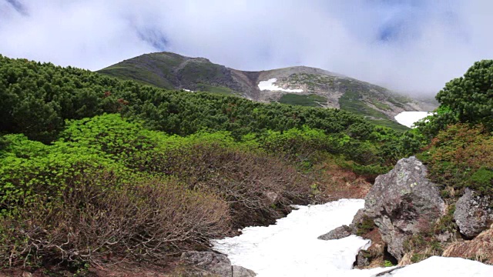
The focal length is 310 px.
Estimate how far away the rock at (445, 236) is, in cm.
616.6
